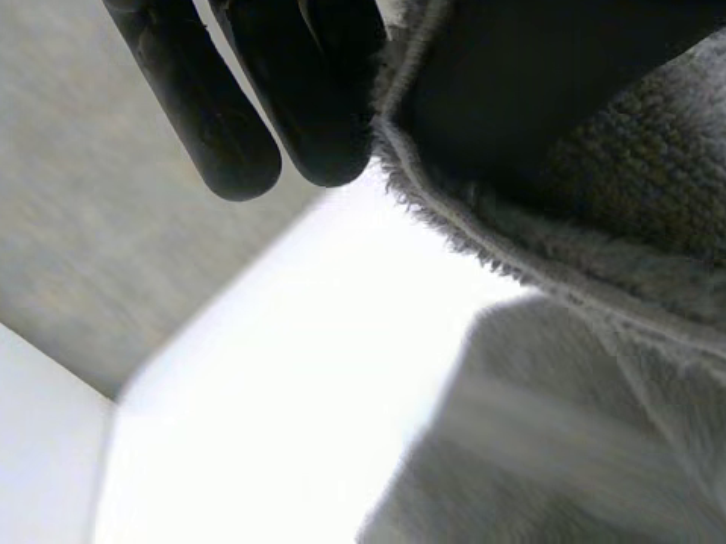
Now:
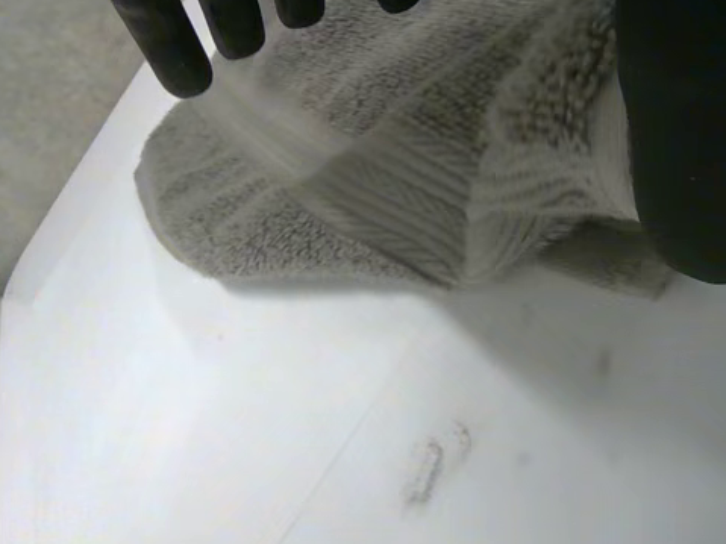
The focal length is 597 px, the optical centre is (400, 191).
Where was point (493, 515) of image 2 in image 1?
out of view
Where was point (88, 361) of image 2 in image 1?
[203, 495]
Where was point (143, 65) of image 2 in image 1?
[282, 236]
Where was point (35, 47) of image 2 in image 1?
[208, 208]
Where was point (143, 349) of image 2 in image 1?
[259, 502]
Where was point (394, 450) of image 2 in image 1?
out of view
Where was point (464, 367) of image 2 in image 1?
out of view
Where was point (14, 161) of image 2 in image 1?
[163, 291]
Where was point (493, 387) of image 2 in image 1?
out of view
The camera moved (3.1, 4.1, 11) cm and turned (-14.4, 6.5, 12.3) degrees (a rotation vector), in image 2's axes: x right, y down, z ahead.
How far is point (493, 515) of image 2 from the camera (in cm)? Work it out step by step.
In image 1: out of view, so can't triangulate
Estimated depth ~ 13.5 cm
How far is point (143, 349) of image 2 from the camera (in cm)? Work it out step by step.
In image 1: (259, 502)
Lens distortion: small
With the camera's turn undone = (259, 502) rotated by (14.4, -6.5, -12.3) degrees = (253, 364)
Disparity in x = 253 - 143 = 110 px
Pixels from centre = 253 - 400 = -147 px
Depth = (focal length * move right - pixels from centre * move ahead) / disparity = (597 * 3.1 - (-147) * 11) / 110 = (1850.7 - (-1617)) / 110 = 3467.7 / 110 = 31.5 cm
